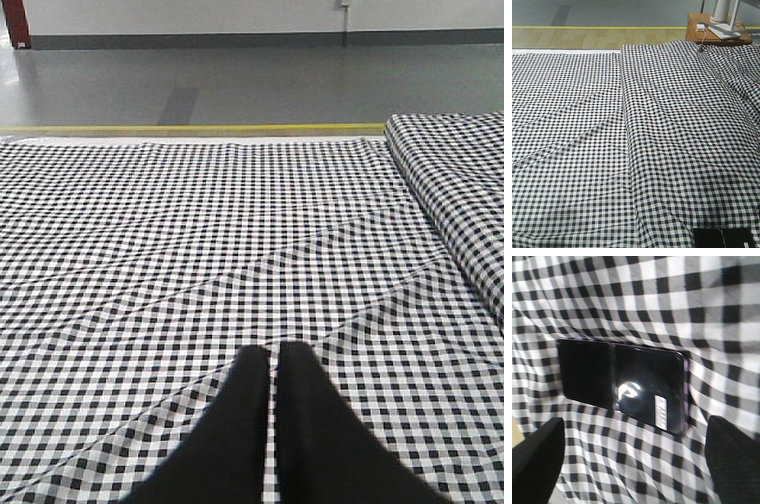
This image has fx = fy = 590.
dist the checked cloth at (205, 214) to the surface at (173, 73):
3.32 m
deeper object, the surface at (173, 73) vs the checked cloth at (205, 214):
The surface at (173, 73)
camera range to the surface at (256, 84):
3.86 m
